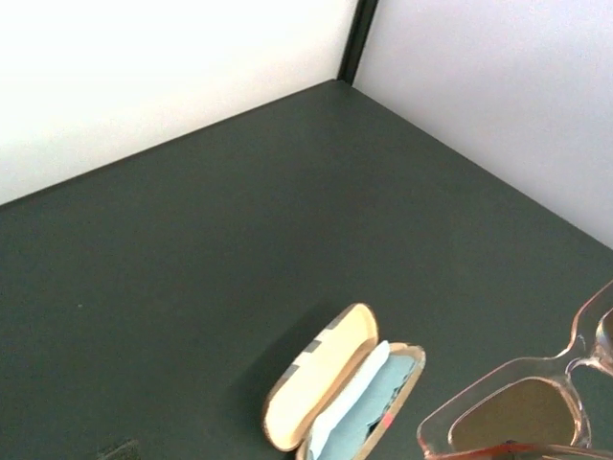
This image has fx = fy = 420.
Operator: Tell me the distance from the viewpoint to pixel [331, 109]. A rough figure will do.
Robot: About 30 inches
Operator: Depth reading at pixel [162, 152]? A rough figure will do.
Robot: About 23 inches
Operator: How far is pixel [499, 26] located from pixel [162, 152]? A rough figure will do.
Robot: About 22 inches
